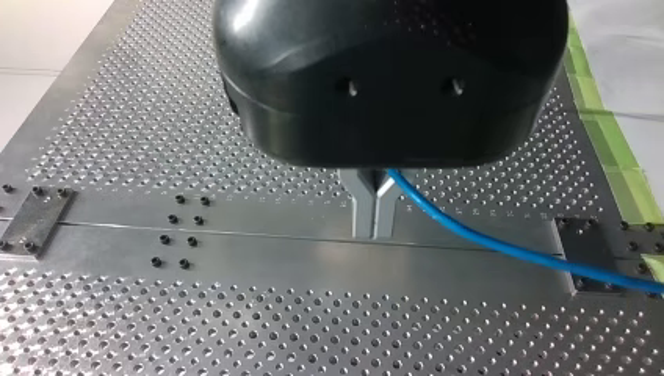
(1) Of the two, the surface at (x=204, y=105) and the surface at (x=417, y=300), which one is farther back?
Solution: surface at (x=204, y=105)
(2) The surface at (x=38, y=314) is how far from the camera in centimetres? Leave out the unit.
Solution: 47.5
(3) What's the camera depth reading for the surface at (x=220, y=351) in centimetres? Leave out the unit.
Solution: 45.4
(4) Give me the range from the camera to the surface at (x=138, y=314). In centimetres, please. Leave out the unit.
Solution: 47.8
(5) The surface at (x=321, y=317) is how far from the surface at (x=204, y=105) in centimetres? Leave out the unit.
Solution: 37.9
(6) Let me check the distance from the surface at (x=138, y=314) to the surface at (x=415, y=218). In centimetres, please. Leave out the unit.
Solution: 31.8
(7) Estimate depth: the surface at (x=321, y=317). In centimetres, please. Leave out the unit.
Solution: 48.0
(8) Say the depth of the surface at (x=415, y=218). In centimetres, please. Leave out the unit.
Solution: 56.4
